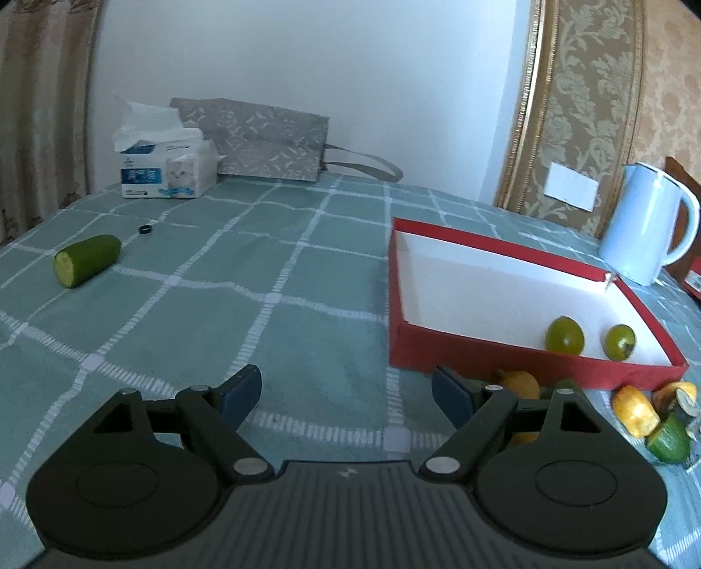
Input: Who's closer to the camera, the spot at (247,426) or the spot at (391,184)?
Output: spot at (247,426)
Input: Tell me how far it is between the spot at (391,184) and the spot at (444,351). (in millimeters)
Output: 507
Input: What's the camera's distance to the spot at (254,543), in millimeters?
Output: 39
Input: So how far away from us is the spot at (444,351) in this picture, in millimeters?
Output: 184
